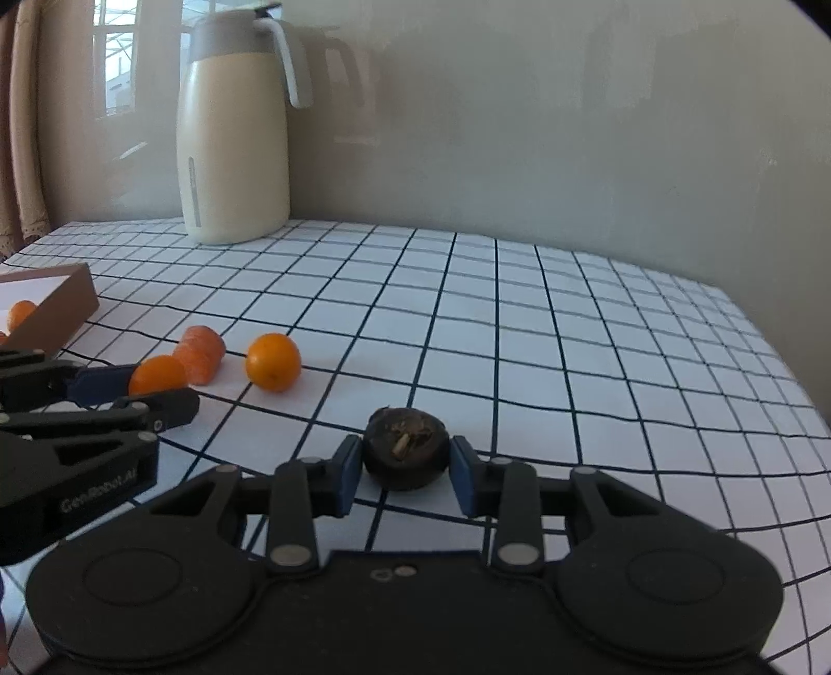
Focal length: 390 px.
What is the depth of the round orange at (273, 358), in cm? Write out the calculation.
Real size ~ 3.2 cm
Edges: (273, 333), (273, 391)
Size in pixels = 391 - 333 = 58 px
Distance = focal length * real size / size in pixels = 390 * 3.2 / 58 = 21.5 cm
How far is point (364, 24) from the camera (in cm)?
32.3
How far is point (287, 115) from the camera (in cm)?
39.9
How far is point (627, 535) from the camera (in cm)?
5.7
